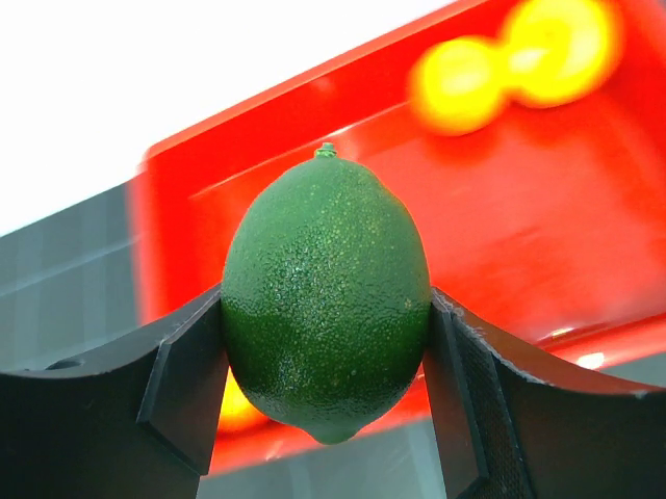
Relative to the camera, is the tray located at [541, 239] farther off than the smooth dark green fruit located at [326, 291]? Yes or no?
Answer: Yes.
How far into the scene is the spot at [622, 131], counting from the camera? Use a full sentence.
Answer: The distance from the camera to the spot at [622, 131] is 33.2 cm.
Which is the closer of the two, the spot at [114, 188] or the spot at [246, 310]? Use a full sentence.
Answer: In the depth comparison of the spot at [114, 188] and the spot at [246, 310], the closer one is the spot at [246, 310].
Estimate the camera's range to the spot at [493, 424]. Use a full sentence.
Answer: The photo places the spot at [493, 424] at a depth of 8.5 cm.
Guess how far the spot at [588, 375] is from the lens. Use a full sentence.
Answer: The depth of the spot at [588, 375] is 7.1 cm.
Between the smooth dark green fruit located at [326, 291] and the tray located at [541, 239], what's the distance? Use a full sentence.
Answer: The vector from the smooth dark green fruit located at [326, 291] to the tray located at [541, 239] has a length of 28.3 cm.
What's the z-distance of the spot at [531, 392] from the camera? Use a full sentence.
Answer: Seen from the camera, the spot at [531, 392] lies at a depth of 6.9 cm.
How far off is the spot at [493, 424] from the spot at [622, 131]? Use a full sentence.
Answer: Between the spot at [622, 131] and the spot at [493, 424], the distance is 34.8 cm.
